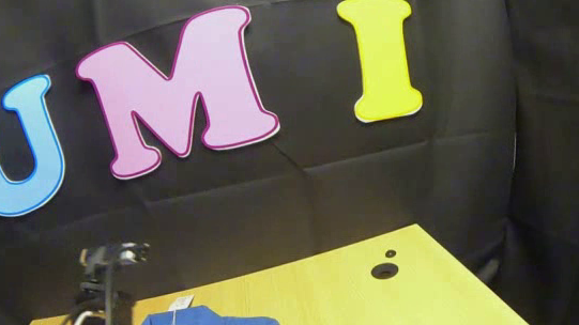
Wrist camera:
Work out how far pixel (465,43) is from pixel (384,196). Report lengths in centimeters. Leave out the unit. 44.8
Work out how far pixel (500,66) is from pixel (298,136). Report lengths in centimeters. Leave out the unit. 53.0
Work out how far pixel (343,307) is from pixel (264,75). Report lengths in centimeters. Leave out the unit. 50.5
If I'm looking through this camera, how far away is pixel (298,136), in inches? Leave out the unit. 26.7
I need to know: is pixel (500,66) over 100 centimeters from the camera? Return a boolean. false
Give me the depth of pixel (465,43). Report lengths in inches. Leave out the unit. 26.1
